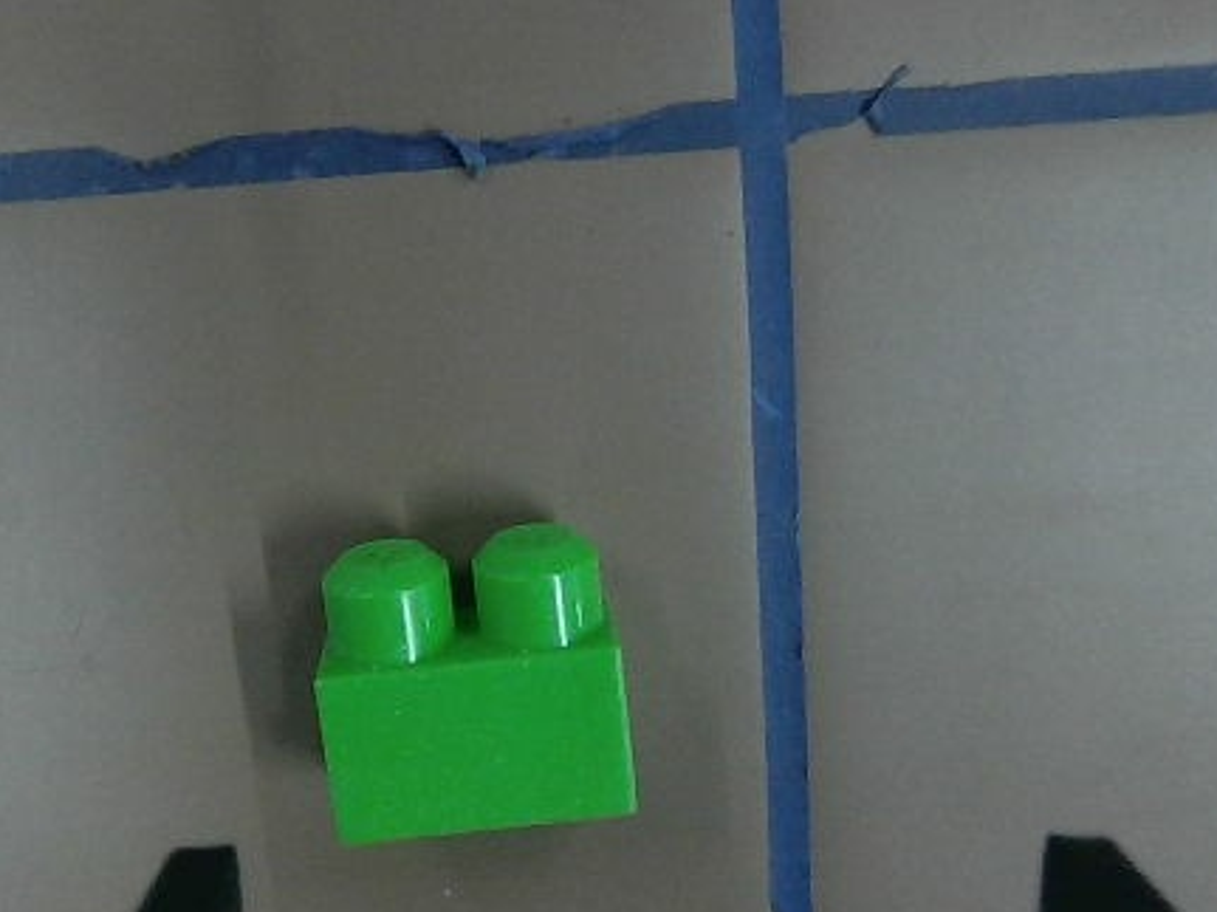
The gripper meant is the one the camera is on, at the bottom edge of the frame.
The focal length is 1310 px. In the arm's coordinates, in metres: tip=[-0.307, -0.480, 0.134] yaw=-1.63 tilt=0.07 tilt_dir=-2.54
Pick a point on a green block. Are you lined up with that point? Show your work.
Green block: pixel (478, 718)
Where the gripper would land: (575, 601)
Gap right in the picture ≈ -0.021 m
Gap up in the picture ≈ -0.022 m
Picture right, in the arm's axes = (cos(yaw), sin(yaw)) = (cos(-1.63), sin(-1.63)) = (-0.059, -0.998)
Picture up, in the arm's axes = (-sin(yaw), cos(yaw)) = (0.998, -0.059)
Move = gap right × picture right + gap up × picture up = -0.021 × (-0.059, -0.998) + (-0.022) × (0.998, -0.059) = (-0.021, 0.022) m
Target = tip + move = (-0.307, -0.480) + (-0.021, 0.022) = (-0.328, -0.458) m
Length of the move = √((-0.021)² + 0.022²) = 0.030 m
Lined up (within 0.02 m)? 0.030 ≥ 0.02, so no
